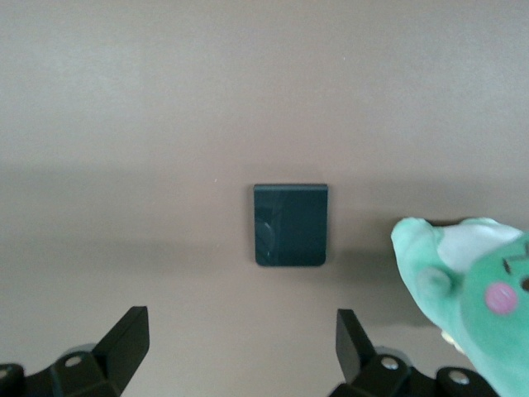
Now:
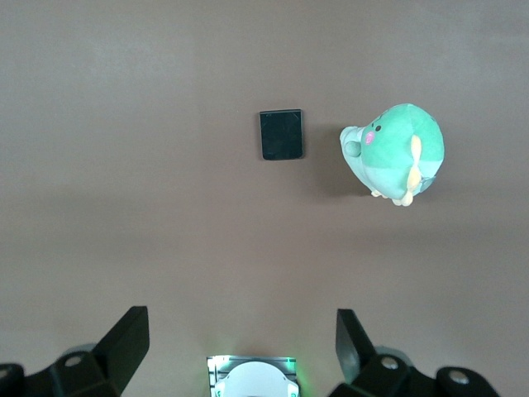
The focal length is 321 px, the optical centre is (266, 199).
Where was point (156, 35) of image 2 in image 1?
[73, 39]
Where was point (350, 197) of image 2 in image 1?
[399, 326]
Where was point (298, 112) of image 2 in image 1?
[324, 190]
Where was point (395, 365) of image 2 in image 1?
on the gripper
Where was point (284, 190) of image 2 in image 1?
[290, 311]
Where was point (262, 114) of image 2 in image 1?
[258, 190]
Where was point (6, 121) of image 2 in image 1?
out of view
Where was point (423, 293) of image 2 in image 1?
out of view
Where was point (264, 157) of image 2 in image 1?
[259, 259]
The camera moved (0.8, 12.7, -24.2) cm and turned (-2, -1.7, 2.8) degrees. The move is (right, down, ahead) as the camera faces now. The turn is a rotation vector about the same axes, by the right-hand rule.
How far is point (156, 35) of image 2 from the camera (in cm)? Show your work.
Match in image 1: (73, 39)
Lens distortion: small
Without the rotation = (73, 39) rotated by (2, 1.7, -2.8) degrees = (75, 37)
Parallax in x = 75 - 156 = -81 px
Pixels from centre = 75 - 266 = -191 px
Depth = (focal length * move right - pixels from centre * move ahead) / parallax = (321 * 0.8 - (-191) * (-24.2)) / (-81) = (256.8 - 4622.2) / (-81) = -4365.4 / (-81) = 53.9 cm
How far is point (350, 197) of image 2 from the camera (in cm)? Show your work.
Match in image 1: (399, 326)
Lens distortion: small
Without the rotation = (399, 326) rotated by (2, 1.7, -2.8) degrees = (414, 308)
Parallax in y = 308 - 197 = 111 px
Pixels from centre = 308 - 199 = 109 px
Depth = (focal length * move down - pixels from centre * move ahead) / parallax = (321 * 12.7 - 109 * (-24.2)) / 111 = (4076.7 - (-2637.8)) / 111 = 6714.5 / 111 = 60.5 cm
